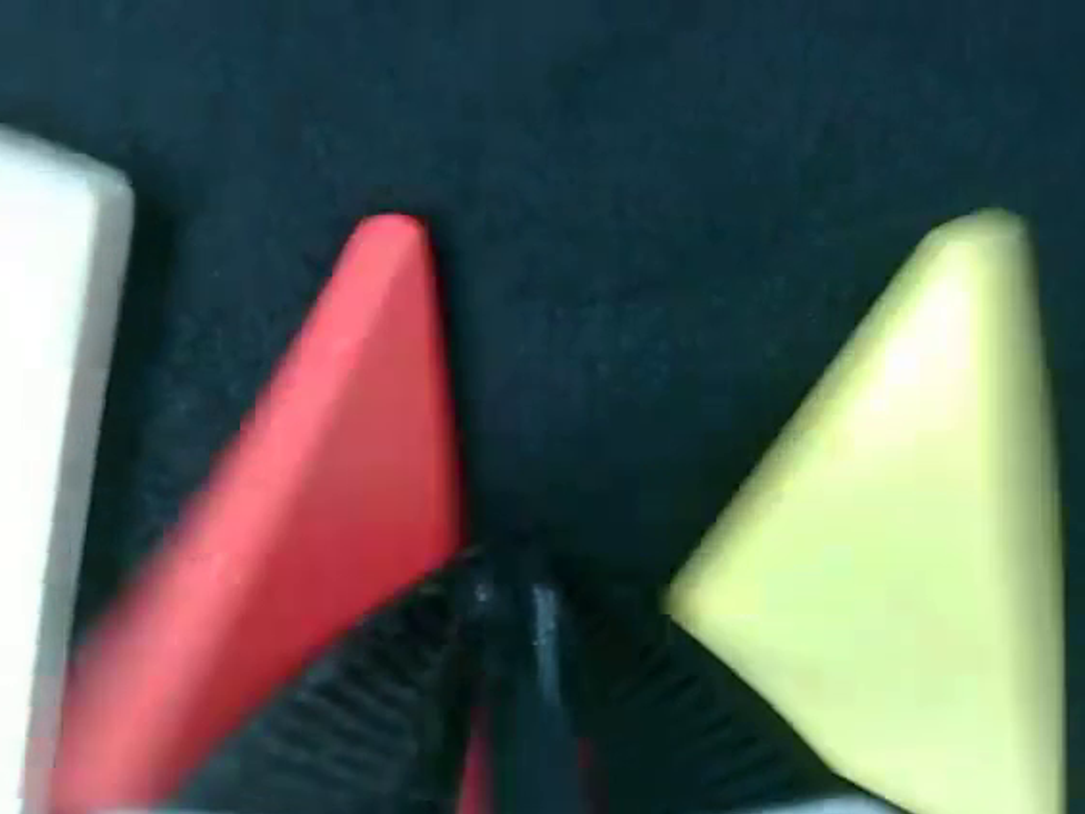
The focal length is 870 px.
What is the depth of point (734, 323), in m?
0.10
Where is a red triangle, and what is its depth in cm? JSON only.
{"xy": [329, 507], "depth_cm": 10.5}
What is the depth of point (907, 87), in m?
0.09
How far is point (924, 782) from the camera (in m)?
0.12
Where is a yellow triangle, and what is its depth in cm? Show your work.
Location: (874, 584)
Edges: (699, 552), (1059, 545)
Size in pixels = √((1059 - 699)² + (552 - 545)²) = 360 px
Actual size ≈ 4.7 cm
Depth = focal length × actual size / size in pixels = 870 × 4.7 / 360 = 11.4 cm
